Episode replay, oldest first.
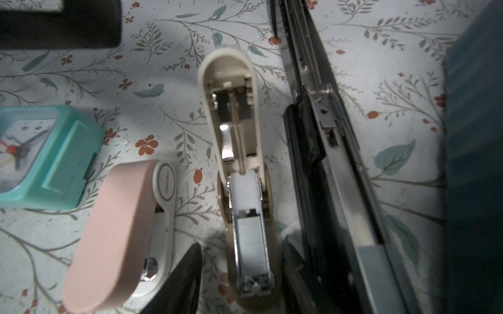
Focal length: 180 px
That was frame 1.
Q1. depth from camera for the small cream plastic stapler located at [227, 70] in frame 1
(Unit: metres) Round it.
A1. 0.06 metres

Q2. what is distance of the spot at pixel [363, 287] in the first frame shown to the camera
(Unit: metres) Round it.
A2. 0.07 metres

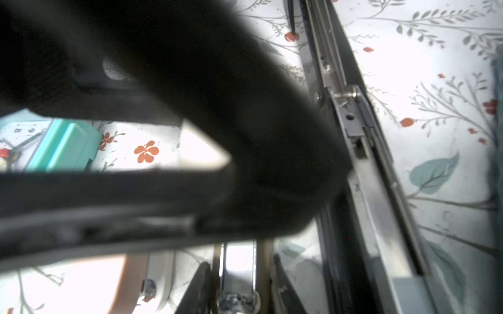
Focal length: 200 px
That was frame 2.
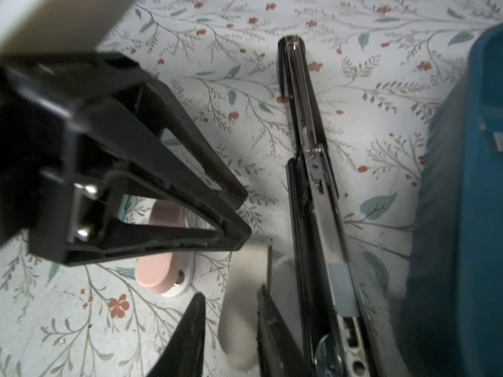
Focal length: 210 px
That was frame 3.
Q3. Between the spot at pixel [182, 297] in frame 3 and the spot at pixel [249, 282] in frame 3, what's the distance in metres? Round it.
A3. 0.07 metres

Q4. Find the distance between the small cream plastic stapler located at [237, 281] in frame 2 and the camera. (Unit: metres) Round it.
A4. 0.08 metres

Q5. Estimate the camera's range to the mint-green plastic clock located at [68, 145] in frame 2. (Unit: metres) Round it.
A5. 0.11 metres

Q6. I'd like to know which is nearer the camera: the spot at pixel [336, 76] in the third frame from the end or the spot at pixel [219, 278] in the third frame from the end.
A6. the spot at pixel [219, 278] in the third frame from the end

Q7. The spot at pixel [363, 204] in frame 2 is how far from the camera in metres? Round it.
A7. 0.08 metres

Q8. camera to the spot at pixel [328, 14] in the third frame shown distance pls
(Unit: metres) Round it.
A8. 0.29 metres

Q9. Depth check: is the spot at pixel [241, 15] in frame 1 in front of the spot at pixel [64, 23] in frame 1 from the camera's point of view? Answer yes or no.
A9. no

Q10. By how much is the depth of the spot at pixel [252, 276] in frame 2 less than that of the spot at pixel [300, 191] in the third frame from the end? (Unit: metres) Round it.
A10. 0.03 metres

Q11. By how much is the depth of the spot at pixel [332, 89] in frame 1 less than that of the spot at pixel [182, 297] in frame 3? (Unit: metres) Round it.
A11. 0.05 metres

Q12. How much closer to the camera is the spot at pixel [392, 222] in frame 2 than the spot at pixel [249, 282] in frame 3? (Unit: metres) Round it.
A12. 0.04 metres

